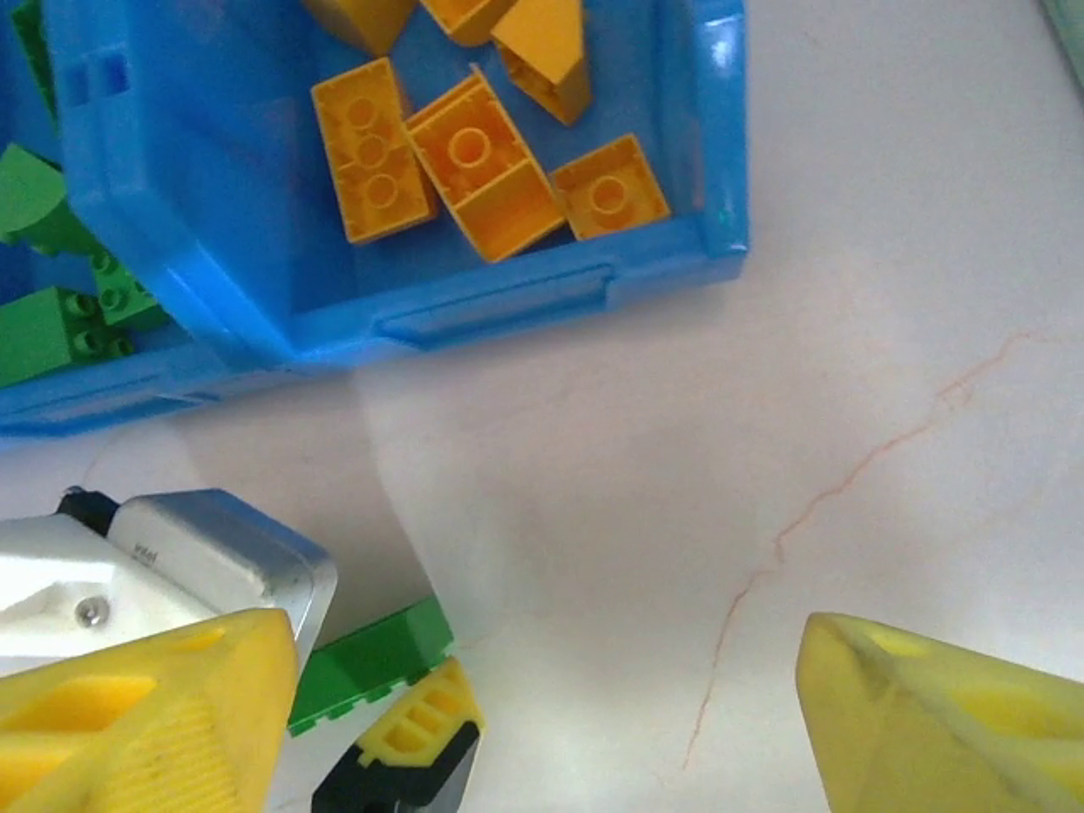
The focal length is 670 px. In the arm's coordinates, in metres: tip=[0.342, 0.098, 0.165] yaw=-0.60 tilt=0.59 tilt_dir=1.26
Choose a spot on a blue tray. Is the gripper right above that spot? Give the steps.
Blue tray: at (493, 305)
Spot straight below the gripper: (621, 538)
Error right in the image ≈ -0.036 m
Error up in the image ≈ 0.075 m
Image right, in the arm's axes = (cos(yaw), sin(yaw)) = (cos(-0.60), sin(-0.60)) = (0.825, -0.565)
Image up, in the arm's axes = (-sin(yaw), cos(yaw)) = (0.565, 0.825)
Move = error right * image right + error up * image up = -0.036 * (0.825, -0.565) + 0.075 * (0.565, 0.825) = (0.013, 0.082) m
Target = tip + move = (0.342, 0.098) + (0.013, 0.082) = (0.355, 0.180) m
Distance to move = sqrt(0.013^2 + 0.082^2) = 0.083 m
Lined up (within 0.02 m)? 0.083 >= 0.02, so no
